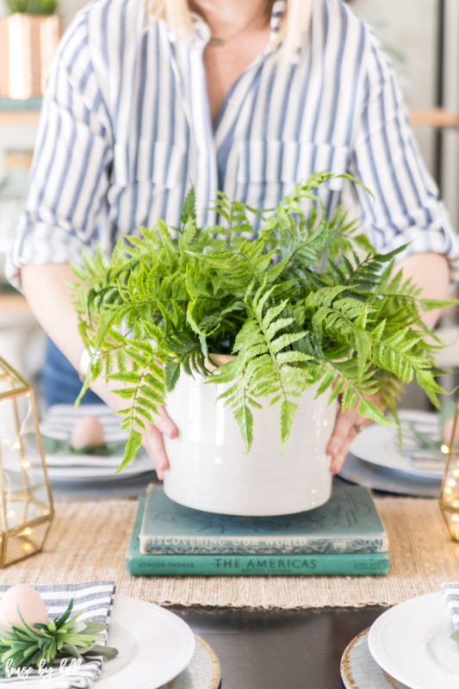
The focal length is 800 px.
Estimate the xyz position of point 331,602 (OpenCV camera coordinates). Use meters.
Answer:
(0.09, 0.24, 0.73)

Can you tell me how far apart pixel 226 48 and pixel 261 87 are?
0.32 feet

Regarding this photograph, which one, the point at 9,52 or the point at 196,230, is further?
the point at 9,52

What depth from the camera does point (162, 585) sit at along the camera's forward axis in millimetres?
768

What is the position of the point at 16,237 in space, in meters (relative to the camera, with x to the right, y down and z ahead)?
(-0.32, -0.16, 1.20)

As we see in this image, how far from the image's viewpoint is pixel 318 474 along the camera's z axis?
794mm

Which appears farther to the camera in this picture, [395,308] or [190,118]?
[190,118]

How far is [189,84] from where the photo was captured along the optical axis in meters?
1.33

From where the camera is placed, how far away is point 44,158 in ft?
4.09

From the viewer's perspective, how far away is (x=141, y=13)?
1310 mm

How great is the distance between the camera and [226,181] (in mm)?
1381

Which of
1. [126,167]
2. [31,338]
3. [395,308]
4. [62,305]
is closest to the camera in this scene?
[395,308]

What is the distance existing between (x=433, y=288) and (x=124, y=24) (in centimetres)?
65

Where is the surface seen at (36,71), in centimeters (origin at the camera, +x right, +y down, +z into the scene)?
(-60, -86, 251)

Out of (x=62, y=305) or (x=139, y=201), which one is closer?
(x=62, y=305)

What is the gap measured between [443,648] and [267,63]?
103 centimetres

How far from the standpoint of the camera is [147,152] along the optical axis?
133 centimetres

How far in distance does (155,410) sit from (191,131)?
0.78 metres

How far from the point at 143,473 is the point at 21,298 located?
1834 millimetres

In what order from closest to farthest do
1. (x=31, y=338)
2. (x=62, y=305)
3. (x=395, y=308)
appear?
(x=395, y=308), (x=62, y=305), (x=31, y=338)

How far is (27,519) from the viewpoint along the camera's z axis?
0.82 m

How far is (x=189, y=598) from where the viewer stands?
2.43ft

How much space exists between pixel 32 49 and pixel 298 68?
4.50ft
